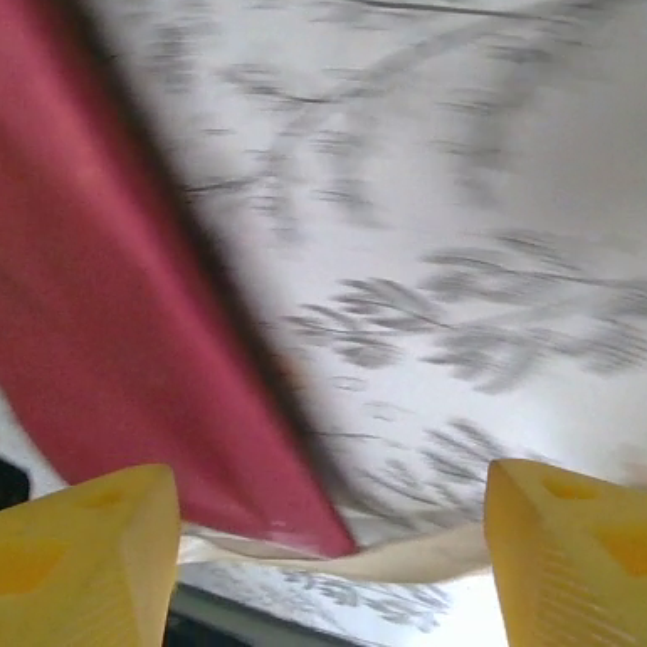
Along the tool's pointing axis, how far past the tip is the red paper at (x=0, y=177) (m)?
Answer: 0.108 metres.
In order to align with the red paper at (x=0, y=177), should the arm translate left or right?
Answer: It's left for the red paper at (x=0, y=177).
